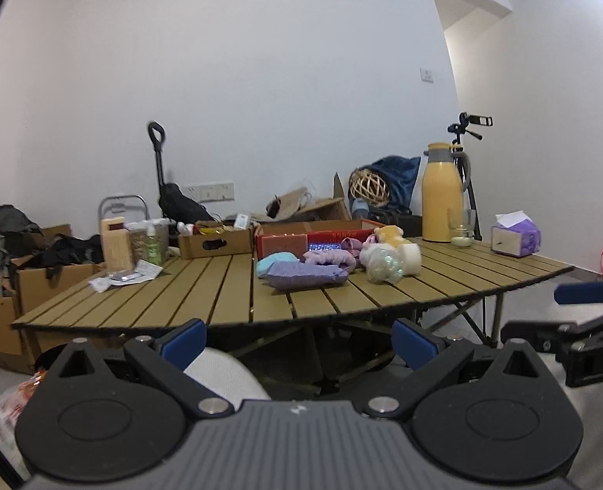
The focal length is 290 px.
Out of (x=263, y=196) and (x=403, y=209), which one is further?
(x=263, y=196)

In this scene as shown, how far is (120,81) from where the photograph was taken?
117.7cm

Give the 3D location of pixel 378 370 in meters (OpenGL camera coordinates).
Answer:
(0.284, -0.461, -0.973)

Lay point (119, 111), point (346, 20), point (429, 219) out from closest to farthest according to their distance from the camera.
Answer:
point (429, 219)
point (119, 111)
point (346, 20)

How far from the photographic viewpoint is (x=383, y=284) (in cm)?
48.8

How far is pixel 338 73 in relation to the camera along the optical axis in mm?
1374

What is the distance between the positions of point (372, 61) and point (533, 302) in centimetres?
178.4

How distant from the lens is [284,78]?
4.388 ft

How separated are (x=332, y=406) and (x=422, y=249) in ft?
2.487

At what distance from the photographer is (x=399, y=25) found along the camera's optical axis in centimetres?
137.1

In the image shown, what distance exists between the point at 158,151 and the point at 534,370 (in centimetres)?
129.1

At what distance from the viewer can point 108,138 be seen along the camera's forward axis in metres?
1.221

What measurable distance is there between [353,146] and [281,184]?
43.0 cm

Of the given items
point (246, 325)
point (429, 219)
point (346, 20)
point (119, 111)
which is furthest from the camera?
point (346, 20)

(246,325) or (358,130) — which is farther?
(358,130)

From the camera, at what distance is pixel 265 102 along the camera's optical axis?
1344 millimetres

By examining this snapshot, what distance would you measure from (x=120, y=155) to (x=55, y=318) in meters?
1.192

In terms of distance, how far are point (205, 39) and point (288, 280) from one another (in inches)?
58.25

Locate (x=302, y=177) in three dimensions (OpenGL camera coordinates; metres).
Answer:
(0.005, 0.339, -1.431)

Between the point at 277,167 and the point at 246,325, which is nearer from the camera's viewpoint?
the point at 246,325

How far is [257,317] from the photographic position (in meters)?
0.387

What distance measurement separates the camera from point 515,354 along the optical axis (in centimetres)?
7.2

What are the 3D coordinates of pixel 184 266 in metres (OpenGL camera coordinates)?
(-0.305, -0.055, -0.717)
